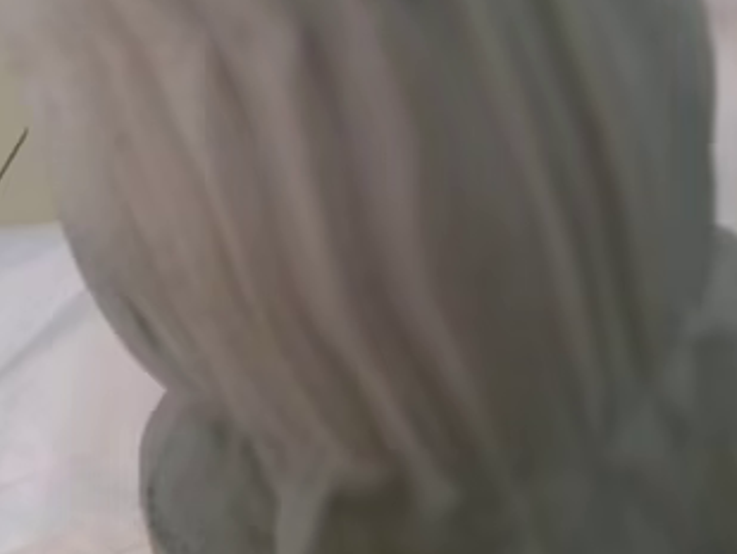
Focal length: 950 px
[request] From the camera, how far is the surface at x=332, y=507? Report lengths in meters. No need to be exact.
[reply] Looks like 0.10 meters.
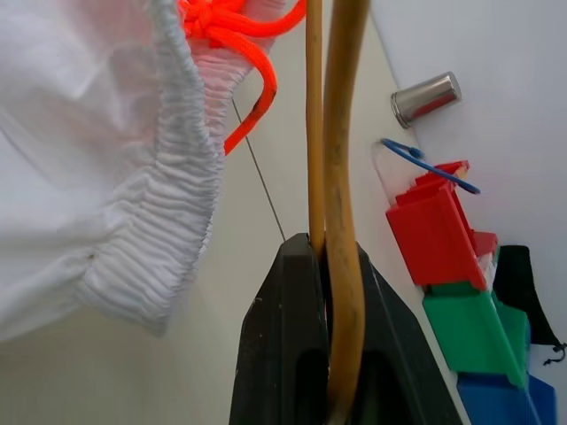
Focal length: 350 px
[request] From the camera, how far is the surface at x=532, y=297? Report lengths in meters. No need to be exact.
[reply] Looks like 0.50 meters.
